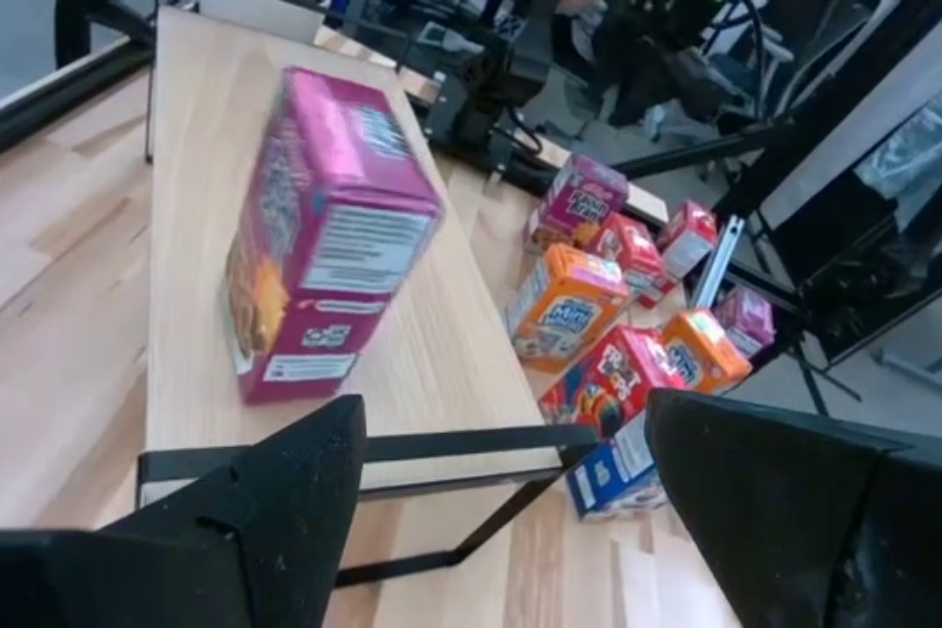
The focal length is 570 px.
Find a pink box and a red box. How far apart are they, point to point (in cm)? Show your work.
Pink box: at (339, 211), depth ~ 17.7 cm
Red box: at (599, 393), depth ~ 47.2 cm
Difference in the image plane ~ 18.5 cm
Depth difference = 47.2 - 17.7 = 29.5 cm
Total distance = sqrt(difference in the image plane**2 + depth difference**2) = sqrt(18.5**2 + 29.5**2) = 34.8 cm
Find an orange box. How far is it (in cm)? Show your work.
Pixel: (712, 365)
Edges: (675, 318), (726, 386)
Apparent size = sqrt((726 - 675)**2 + (386 - 318)**2) = 85 px
True size ~ 7.5 cm
Depth = focal length * true size / apparent size = 570 * 7.5 / 85 = 50.3 cm
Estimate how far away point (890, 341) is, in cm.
368.3
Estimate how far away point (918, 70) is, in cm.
311.8
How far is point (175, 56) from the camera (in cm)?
39.4
